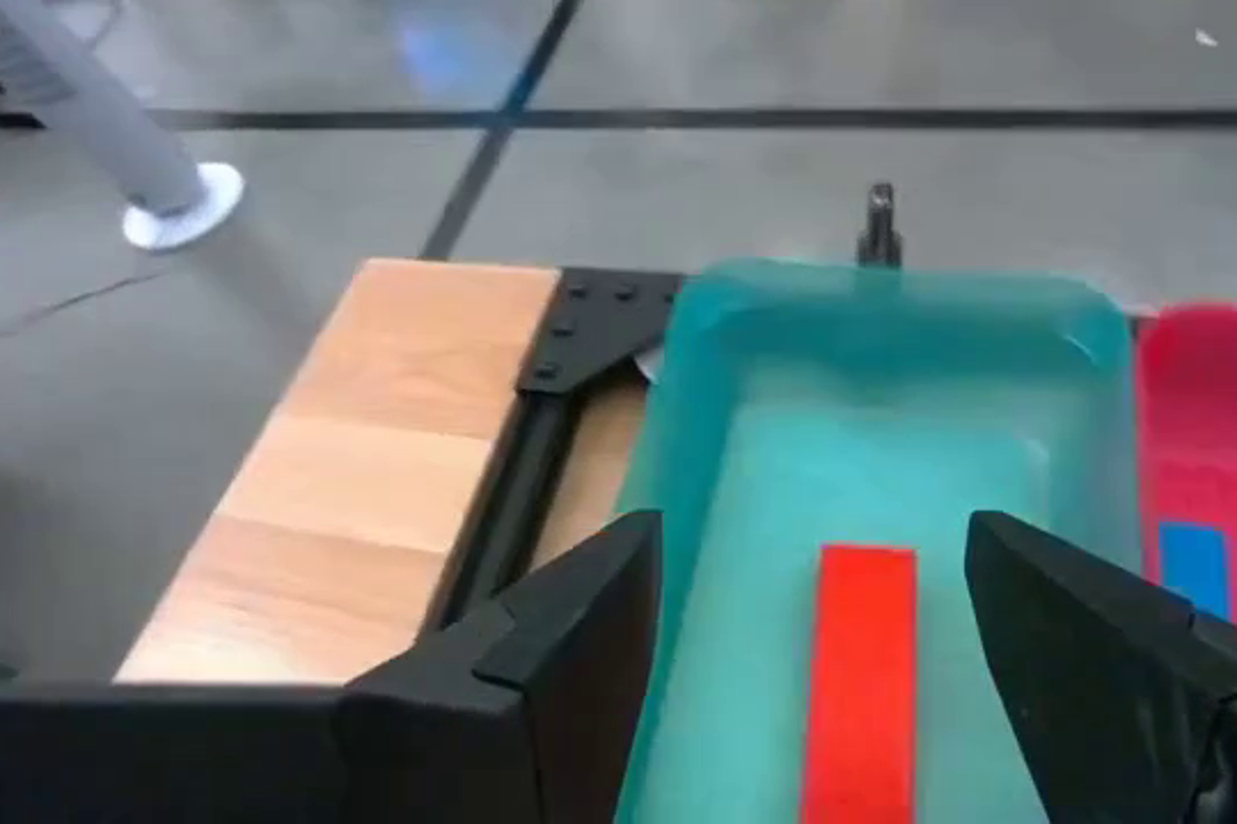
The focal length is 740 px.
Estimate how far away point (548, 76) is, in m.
1.793
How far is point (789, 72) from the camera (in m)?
1.654
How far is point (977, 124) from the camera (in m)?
1.475
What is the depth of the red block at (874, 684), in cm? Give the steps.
Real size ≈ 2.9 cm
Endpoints: (809, 683), (914, 686)
Apparent size = √((914 - 809)² + (686 - 683)²) = 105 px
Distance = focal length × real size / apparent size = 740 × 2.9 / 105 = 20.4 cm
